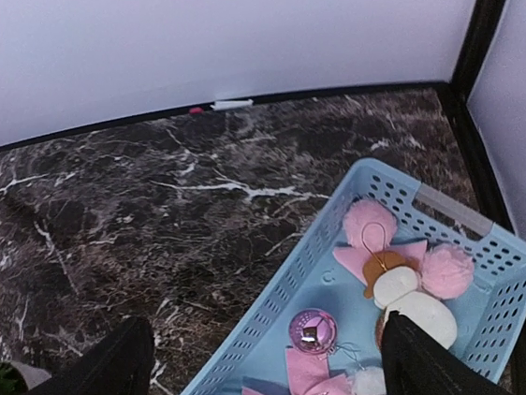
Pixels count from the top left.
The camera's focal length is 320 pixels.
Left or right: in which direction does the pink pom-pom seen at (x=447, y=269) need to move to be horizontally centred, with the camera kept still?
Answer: left
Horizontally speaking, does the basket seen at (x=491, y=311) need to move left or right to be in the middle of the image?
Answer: left
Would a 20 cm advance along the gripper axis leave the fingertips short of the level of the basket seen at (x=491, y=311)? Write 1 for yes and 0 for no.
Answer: 0
